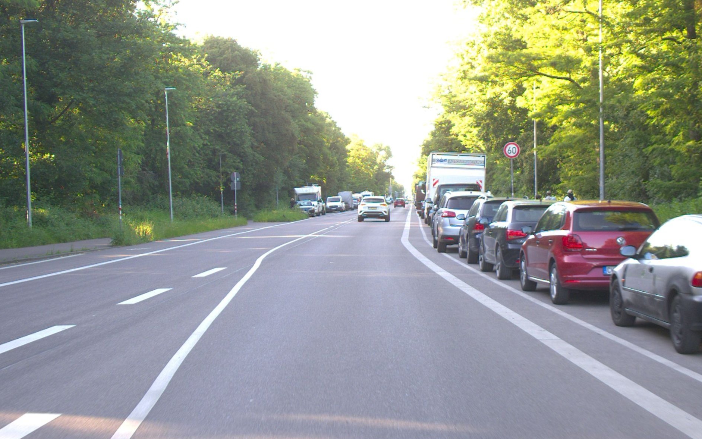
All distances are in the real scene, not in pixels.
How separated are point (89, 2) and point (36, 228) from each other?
15407 mm

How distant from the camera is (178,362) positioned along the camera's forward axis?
11685mm

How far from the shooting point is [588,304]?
17.7 m

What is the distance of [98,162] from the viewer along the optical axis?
5819 centimetres

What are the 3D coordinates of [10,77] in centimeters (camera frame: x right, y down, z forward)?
(-1331, -553, 4986)

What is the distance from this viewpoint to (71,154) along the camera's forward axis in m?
56.9

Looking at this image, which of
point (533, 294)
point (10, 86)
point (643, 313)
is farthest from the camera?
point (10, 86)

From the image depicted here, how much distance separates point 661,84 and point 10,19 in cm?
3181

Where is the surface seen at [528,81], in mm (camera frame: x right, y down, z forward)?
(8561, -6621, 61559)

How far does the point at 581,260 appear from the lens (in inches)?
678

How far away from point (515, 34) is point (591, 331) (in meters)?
61.4

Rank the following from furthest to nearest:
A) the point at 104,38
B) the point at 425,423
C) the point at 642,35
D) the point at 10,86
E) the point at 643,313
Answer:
the point at 104,38 → the point at 10,86 → the point at 642,35 → the point at 643,313 → the point at 425,423

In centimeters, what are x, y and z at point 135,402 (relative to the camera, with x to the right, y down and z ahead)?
(-159, 134, 944)

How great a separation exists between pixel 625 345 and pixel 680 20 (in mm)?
26382

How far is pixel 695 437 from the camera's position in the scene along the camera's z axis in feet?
27.0

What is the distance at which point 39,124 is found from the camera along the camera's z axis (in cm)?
5767

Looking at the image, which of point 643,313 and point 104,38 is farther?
point 104,38

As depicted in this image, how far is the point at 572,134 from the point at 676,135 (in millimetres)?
23991

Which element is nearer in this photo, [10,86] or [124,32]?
[10,86]

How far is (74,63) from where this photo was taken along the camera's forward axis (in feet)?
198

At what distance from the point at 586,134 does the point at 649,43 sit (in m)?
14.9

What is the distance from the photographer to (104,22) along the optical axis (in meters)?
62.7

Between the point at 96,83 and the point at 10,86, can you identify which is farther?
the point at 96,83
